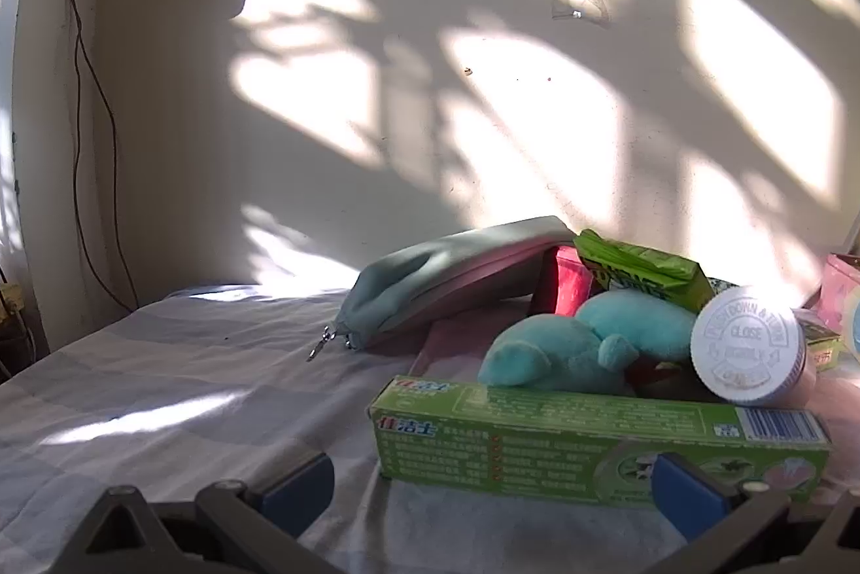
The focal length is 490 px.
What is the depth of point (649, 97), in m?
0.410
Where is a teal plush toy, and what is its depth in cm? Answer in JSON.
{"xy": [548, 351], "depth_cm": 22.0}
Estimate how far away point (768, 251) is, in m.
0.453
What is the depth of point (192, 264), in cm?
53.3
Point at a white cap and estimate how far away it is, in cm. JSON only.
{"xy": [748, 342], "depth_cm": 18.5}
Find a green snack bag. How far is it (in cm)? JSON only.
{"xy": [679, 280], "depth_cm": 22.0}
